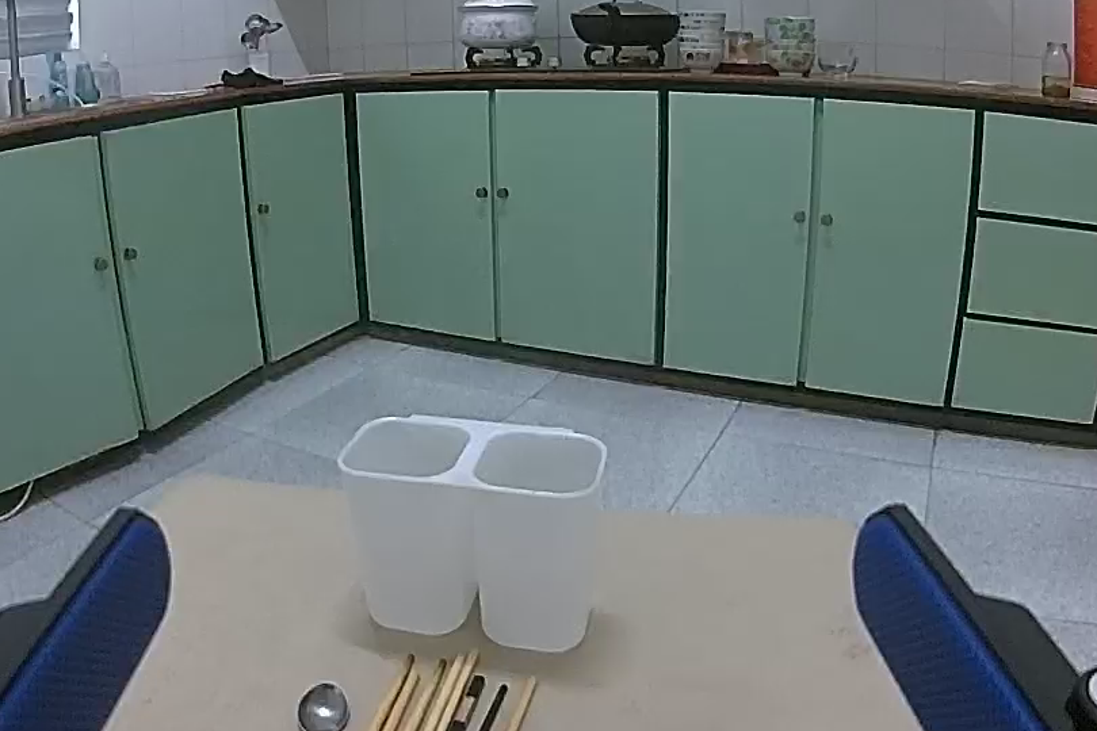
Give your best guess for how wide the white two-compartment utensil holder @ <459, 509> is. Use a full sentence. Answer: The width across the white two-compartment utensil holder @ <459, 509> works out to 0.143 metres.
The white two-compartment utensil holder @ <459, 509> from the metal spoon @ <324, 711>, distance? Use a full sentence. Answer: The distance of the white two-compartment utensil holder @ <459, 509> from the metal spoon @ <324, 711> is about 0.142 metres.
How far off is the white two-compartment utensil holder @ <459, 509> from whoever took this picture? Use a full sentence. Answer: The scene depth at the white two-compartment utensil holder @ <459, 509> is 0.454 metres.
